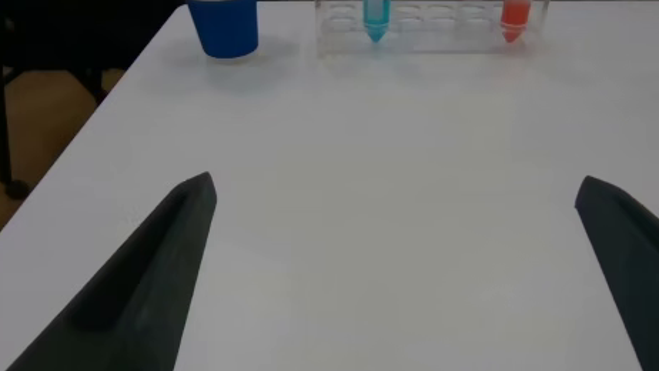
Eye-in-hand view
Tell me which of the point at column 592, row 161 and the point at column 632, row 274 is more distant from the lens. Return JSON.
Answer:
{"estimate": "point at column 592, row 161"}
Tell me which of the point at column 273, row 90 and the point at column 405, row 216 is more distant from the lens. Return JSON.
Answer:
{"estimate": "point at column 273, row 90"}
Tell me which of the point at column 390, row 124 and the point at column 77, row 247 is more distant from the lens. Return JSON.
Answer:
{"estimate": "point at column 390, row 124"}
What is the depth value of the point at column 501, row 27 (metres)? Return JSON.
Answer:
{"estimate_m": 0.49}
